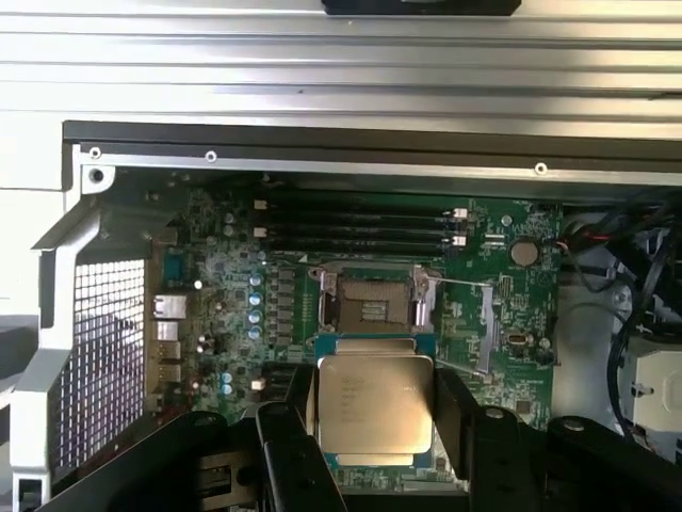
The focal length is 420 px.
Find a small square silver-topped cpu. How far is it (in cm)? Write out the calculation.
Location: (375, 399)
Opposite edges: (375, 354), (375, 453)
Apparent size = 453 − 354 = 99 px
Actual size ≈ 3.3 cm
Distance from the camera = focal length × actual size ÷ apparent size = 420 × 3.3 ÷ 99 = 14.0 cm
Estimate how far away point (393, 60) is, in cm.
17.5
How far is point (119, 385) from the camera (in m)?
0.26
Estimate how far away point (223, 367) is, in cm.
33.5
